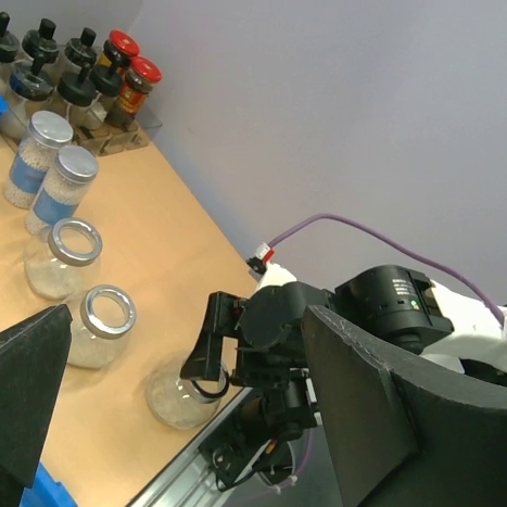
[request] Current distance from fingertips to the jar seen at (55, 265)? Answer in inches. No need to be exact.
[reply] ~17 inches
